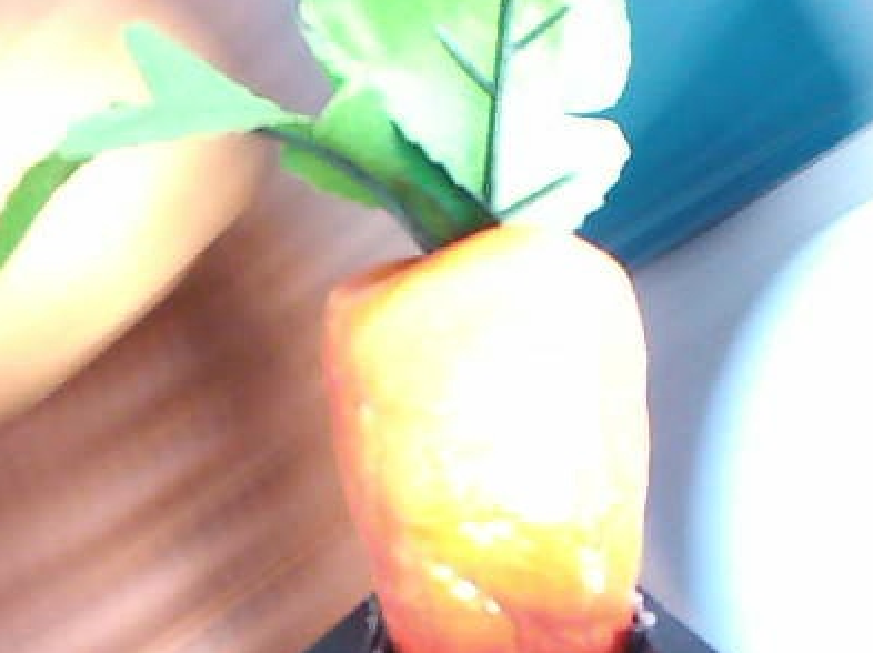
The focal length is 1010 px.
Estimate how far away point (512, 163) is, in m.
0.106
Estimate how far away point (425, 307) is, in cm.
10.2
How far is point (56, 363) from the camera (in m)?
0.225
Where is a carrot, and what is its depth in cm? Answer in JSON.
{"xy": [485, 360], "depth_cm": 10.0}
